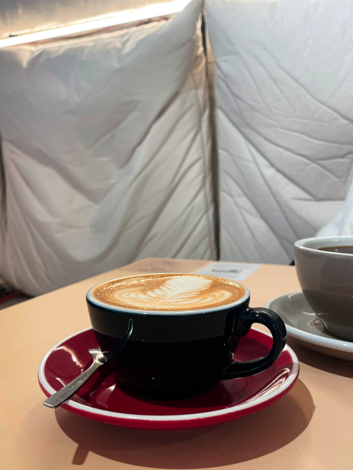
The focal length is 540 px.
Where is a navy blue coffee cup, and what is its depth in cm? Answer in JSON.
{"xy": [180, 345], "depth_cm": 30.7}
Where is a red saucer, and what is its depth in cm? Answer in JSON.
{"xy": [166, 412], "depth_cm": 30.2}
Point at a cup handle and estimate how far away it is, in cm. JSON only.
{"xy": [243, 331], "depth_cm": 33.1}
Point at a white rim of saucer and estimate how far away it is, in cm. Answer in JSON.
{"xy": [170, 416], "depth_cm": 27.5}
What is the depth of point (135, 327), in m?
0.307
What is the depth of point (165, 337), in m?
0.305
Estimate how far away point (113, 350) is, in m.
0.321
